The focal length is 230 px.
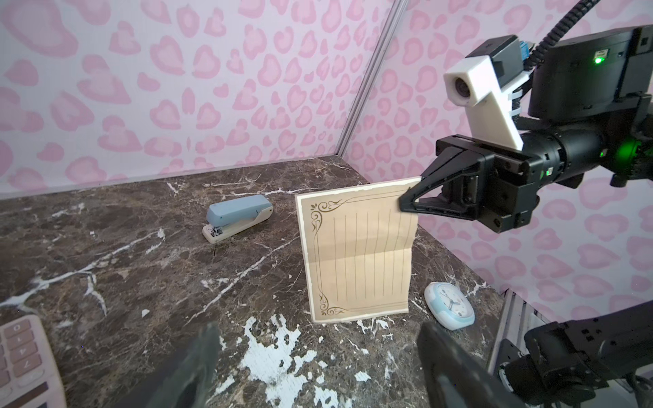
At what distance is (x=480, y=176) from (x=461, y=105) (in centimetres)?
6.4

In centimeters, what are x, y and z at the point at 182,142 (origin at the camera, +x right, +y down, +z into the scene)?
(-32.5, -13.8, 55.2)

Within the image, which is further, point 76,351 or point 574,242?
point 574,242

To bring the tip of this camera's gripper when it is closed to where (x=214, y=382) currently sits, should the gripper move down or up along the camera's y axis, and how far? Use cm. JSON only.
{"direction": "down", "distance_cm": 16.7}

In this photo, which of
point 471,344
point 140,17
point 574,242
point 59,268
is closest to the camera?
point 59,268

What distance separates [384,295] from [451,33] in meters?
0.751

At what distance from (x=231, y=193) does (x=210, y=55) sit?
283mm

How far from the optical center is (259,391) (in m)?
0.307

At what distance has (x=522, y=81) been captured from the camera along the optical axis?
185 mm

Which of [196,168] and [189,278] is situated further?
[196,168]

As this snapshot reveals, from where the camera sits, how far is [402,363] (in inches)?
15.79

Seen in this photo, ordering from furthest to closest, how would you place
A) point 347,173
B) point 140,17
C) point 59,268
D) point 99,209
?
1. point 347,173
2. point 99,209
3. point 140,17
4. point 59,268

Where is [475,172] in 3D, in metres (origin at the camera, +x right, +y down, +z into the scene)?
(0.147, -0.027, 0.213)

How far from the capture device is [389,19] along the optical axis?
0.737 meters

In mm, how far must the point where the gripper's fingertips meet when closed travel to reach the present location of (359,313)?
204

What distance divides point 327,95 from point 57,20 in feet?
2.003

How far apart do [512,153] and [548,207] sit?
1.905 ft

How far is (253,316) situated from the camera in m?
0.375

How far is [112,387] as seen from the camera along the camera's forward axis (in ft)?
0.867

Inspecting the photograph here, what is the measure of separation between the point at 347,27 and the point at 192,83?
464 millimetres

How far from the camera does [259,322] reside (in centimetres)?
37.1

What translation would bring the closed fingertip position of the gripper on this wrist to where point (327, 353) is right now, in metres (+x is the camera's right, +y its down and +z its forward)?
(0.016, 0.176, 0.276)

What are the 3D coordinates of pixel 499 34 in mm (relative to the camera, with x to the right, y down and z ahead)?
(476, -413, 596)

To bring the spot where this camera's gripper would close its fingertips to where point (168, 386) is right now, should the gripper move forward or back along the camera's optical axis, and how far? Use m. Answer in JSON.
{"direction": "back", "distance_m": 0.030}

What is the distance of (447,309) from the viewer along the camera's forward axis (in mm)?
482

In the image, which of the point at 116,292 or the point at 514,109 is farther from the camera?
the point at 116,292

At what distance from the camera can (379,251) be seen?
26.0cm
